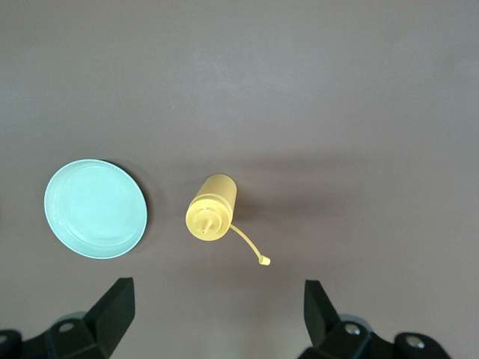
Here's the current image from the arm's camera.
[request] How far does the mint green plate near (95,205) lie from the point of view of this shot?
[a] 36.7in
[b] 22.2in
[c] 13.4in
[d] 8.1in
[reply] [b] 22.2in
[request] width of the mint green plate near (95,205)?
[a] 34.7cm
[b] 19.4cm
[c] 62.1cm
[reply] [b] 19.4cm
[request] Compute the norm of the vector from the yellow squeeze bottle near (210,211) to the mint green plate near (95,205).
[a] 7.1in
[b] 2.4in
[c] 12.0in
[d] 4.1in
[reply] [c] 12.0in
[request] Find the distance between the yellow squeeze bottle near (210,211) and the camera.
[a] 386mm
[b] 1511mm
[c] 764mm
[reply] [a] 386mm
